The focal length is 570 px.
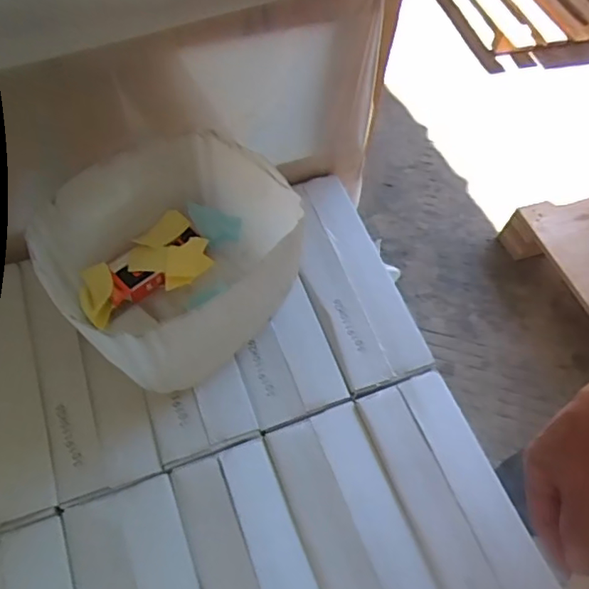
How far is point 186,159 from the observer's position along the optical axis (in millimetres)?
649

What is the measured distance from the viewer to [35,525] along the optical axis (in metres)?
0.572

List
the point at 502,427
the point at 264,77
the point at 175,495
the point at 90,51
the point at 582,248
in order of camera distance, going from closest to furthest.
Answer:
the point at 90,51 < the point at 175,495 < the point at 264,77 < the point at 502,427 < the point at 582,248

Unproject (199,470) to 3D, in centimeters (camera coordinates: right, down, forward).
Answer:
(-10.1, 18.6, 60.1)

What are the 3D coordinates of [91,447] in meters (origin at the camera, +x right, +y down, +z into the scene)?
(-0.218, 0.164, 0.610)

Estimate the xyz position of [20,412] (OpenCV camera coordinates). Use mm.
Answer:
(-301, 130, 624)

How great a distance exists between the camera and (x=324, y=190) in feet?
2.663

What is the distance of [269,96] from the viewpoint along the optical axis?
67.6 centimetres

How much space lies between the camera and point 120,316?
66.3 centimetres

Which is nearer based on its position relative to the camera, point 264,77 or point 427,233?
point 264,77

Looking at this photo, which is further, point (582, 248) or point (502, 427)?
point (582, 248)

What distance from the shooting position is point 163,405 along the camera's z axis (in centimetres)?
62.8

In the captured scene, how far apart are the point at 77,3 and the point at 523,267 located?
1.155 metres

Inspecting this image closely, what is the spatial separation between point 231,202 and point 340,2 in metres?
0.242

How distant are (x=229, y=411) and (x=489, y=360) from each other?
0.770 metres

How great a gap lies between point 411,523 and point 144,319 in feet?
1.215

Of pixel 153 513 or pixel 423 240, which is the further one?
pixel 423 240

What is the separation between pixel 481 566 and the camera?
56.1cm

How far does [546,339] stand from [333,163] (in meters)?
0.753

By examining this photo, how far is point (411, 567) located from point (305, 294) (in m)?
0.325

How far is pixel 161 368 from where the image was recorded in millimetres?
543

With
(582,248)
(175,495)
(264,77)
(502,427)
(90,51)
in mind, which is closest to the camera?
(90,51)

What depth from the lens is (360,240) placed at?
0.777m
